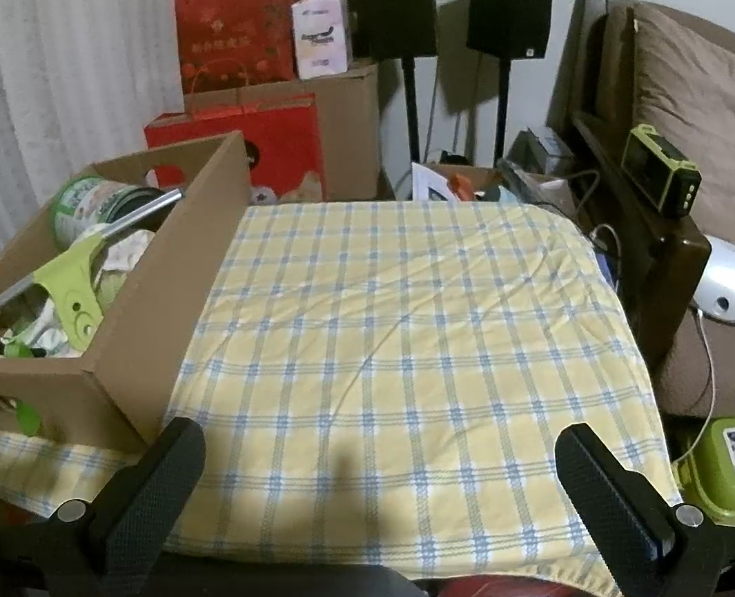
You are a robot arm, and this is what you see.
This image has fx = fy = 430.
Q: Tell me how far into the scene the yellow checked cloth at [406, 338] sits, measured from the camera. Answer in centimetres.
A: 33.0 cm
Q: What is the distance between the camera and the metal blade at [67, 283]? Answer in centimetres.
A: 26.9 cm
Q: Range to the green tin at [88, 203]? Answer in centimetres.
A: 34.8 cm
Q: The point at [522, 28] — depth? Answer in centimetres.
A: 76.1 cm
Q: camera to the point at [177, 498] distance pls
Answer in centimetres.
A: 8.3 cm
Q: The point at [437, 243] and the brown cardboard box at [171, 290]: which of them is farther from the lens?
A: the point at [437, 243]
